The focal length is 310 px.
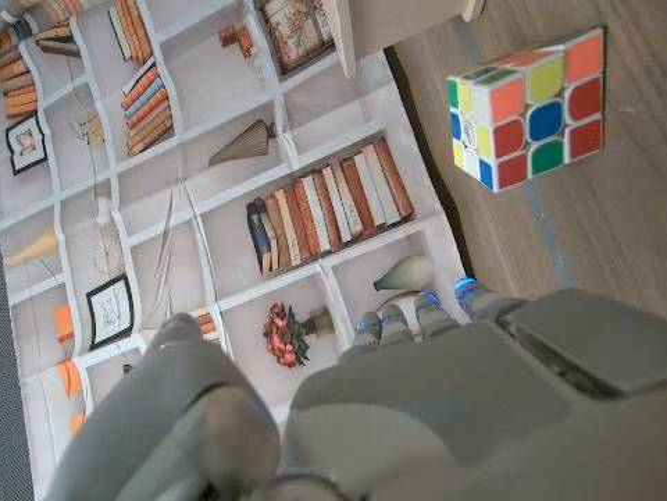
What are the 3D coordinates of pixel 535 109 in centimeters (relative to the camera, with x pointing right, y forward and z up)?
(10.3, 17.0, 6.6)

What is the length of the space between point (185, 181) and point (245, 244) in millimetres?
163

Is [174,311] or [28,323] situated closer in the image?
[174,311]

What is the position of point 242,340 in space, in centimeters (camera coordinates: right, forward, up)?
(-15.1, 49.1, -13.6)

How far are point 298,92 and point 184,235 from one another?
1.017 feet

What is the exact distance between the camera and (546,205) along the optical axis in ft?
0.803

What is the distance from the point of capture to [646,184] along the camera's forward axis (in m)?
0.162

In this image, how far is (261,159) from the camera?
53.2cm

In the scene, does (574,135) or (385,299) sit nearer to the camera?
(574,135)

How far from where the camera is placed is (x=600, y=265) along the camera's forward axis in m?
0.207

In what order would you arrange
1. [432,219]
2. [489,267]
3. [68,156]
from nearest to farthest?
[489,267] < [432,219] < [68,156]

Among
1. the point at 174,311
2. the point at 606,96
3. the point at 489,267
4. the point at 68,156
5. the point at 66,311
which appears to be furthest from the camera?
the point at 68,156

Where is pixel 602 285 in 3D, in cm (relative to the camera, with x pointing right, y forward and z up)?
(17.2, 21.1, -2.2)

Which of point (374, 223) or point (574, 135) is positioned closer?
point (574, 135)

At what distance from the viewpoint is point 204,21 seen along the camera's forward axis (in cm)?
58.3

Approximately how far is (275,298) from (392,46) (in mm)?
420

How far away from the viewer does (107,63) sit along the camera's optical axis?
61.0 cm

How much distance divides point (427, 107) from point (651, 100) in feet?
1.058

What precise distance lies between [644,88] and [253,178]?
47.3 cm

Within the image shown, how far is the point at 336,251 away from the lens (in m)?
0.477

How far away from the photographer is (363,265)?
1.540 ft

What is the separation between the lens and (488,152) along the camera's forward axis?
0.592 ft

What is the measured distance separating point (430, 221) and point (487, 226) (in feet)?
0.311
